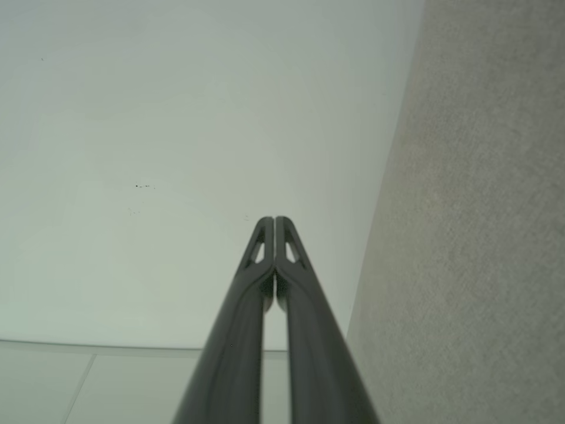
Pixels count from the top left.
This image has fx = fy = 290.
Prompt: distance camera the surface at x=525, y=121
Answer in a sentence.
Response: From where the picture was taken, the surface at x=525, y=121 is about 16.3 cm away.

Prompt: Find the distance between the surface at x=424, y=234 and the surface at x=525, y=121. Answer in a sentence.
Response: The direct distance between the surface at x=424, y=234 and the surface at x=525, y=121 works out to 13.3 cm.

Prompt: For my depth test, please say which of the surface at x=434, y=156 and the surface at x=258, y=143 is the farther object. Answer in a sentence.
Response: Of the surface at x=434, y=156 and the surface at x=258, y=143, the more remote from the camera is the surface at x=258, y=143.

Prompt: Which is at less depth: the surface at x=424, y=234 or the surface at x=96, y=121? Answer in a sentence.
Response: Looking at the surface at x=424, y=234 and the surface at x=96, y=121, the camera sits closer to the surface at x=424, y=234.

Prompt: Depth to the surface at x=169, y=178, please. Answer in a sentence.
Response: Measured from the camera, the surface at x=169, y=178 is 64.9 cm away.

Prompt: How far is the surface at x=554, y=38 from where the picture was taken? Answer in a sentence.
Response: The surface at x=554, y=38 appears at a camera distance of 14.4 cm.

